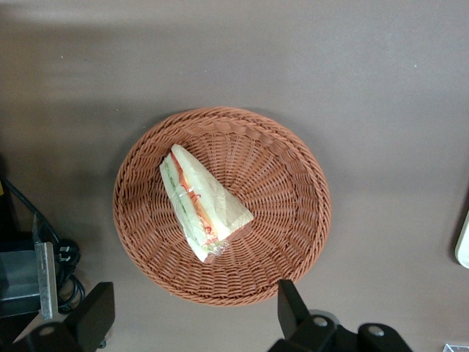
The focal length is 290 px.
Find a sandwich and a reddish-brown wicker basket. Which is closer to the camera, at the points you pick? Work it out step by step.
Sandwich: pixel (201, 203), depth ≈ 32.6 cm
Reddish-brown wicker basket: pixel (292, 220), depth ≈ 42.1 cm
Depths: 32.6 < 42.1
Answer: sandwich
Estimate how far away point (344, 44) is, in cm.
35.7
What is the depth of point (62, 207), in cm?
44.3
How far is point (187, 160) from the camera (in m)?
0.35
